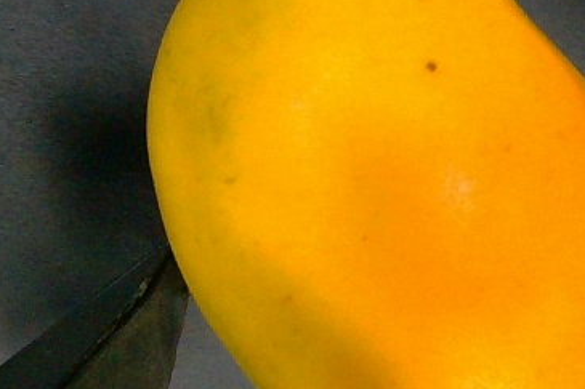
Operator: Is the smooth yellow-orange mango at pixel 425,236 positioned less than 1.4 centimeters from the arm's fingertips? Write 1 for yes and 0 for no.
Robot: 0
